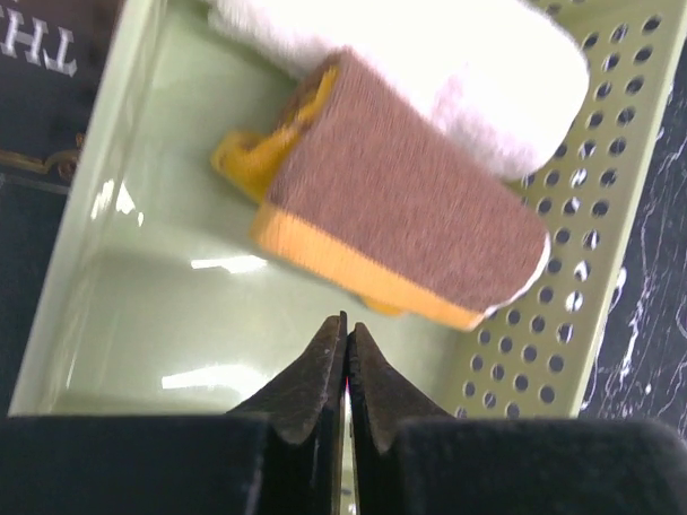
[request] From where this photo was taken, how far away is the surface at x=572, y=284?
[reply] Approx. 222 millimeters
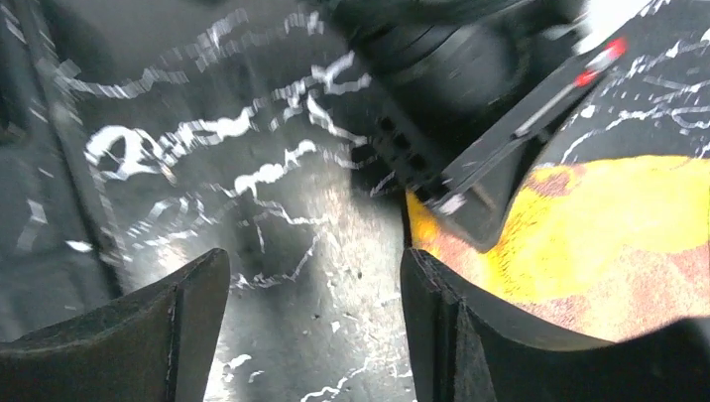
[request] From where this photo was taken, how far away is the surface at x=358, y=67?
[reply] Approx. 262 millimeters
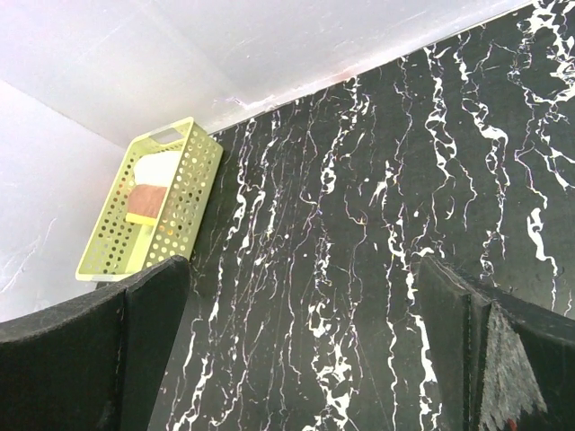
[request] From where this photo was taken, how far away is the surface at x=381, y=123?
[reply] Approx. 521 millimeters
